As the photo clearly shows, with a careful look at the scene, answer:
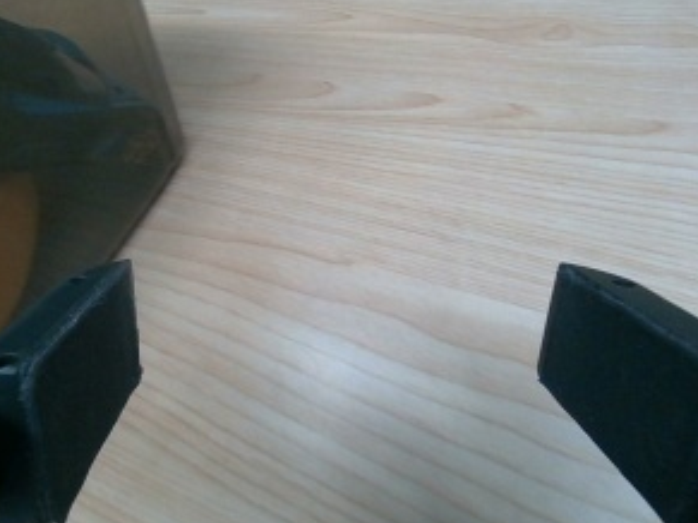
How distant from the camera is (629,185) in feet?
0.627

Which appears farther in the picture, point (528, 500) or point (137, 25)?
point (137, 25)

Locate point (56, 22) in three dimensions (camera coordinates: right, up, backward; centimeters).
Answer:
(-9.4, 7.7, -15.7)

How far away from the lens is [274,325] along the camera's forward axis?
170mm

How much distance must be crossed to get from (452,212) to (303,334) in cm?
7.0

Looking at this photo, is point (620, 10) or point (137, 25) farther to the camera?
point (620, 10)

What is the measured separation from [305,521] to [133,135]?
0.496ft

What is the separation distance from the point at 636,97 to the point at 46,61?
21.7 cm

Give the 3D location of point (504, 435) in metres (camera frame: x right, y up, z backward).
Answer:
(0.041, -0.046, -0.143)

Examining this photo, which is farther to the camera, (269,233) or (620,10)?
(620,10)

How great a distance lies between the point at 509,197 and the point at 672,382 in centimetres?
12.5

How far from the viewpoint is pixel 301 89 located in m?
0.250

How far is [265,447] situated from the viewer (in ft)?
0.478

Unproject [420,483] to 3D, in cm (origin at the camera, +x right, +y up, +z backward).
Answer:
(1.8, -5.8, -13.7)

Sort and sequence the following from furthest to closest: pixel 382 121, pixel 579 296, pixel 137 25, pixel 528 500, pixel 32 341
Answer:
pixel 382 121, pixel 137 25, pixel 528 500, pixel 579 296, pixel 32 341

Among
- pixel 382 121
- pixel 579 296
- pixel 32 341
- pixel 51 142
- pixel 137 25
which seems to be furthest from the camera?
pixel 382 121

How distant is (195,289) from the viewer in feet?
0.600

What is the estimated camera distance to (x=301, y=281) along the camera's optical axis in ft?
0.591

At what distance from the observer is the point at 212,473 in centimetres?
14.2

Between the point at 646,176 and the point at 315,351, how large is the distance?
13.0 cm

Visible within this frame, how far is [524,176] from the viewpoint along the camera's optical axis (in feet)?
0.654

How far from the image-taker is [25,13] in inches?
5.80
